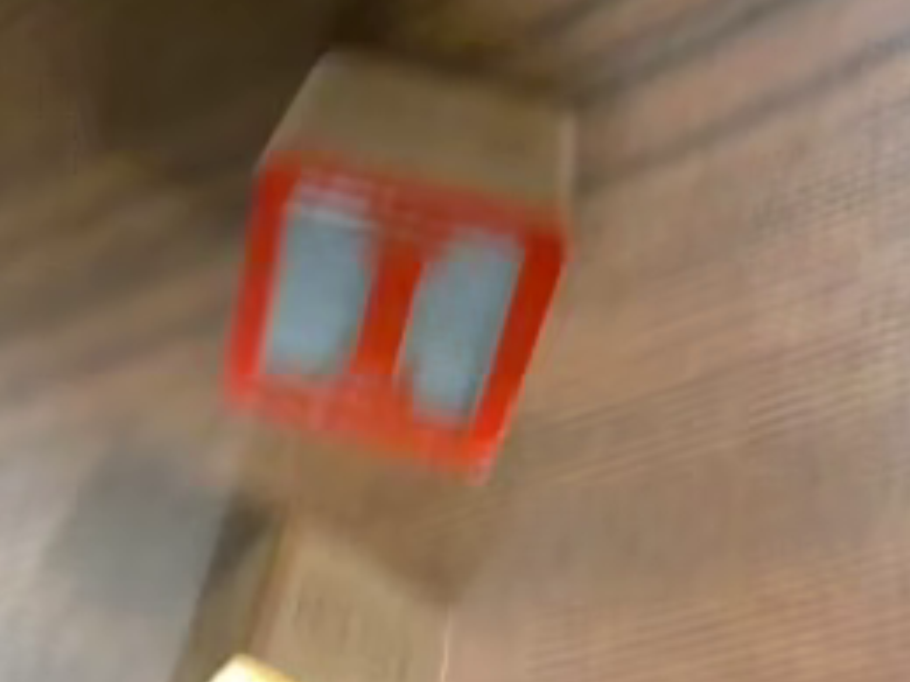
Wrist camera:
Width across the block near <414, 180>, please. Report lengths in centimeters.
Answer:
2.9
